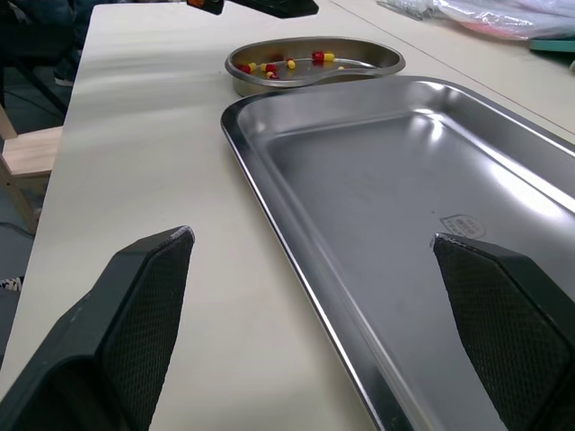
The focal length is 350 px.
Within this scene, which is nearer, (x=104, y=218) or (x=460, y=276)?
(x=460, y=276)

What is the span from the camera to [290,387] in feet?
0.432

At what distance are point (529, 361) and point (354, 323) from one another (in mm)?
69

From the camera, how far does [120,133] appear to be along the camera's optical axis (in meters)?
0.267

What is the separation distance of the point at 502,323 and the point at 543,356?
0.035 ft

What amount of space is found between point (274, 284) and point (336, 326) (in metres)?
0.047

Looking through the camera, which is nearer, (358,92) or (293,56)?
(358,92)

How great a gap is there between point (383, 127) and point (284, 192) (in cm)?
12.5

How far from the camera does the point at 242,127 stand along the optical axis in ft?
0.781

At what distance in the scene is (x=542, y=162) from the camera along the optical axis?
0.247 metres

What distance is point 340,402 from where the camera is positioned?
12.8cm

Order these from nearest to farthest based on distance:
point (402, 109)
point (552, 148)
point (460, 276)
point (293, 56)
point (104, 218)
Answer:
point (460, 276) → point (104, 218) → point (552, 148) → point (402, 109) → point (293, 56)

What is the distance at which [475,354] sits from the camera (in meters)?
0.080

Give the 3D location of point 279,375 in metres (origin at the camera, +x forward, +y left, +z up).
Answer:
(0.135, 0.004, -0.061)

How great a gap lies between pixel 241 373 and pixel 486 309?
0.306ft

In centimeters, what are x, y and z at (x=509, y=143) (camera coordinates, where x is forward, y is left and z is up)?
(26.9, -17.0, 5.7)

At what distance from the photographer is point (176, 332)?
85 mm

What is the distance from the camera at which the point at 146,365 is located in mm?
67

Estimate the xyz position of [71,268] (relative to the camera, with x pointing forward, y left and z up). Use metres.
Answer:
(0.169, 0.106, -0.025)

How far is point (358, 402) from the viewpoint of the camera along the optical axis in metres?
0.128

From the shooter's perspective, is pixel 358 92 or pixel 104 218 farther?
pixel 358 92

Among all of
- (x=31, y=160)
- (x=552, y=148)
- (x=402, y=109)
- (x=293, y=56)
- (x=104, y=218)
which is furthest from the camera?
(x=31, y=160)

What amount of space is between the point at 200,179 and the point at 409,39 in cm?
43.9
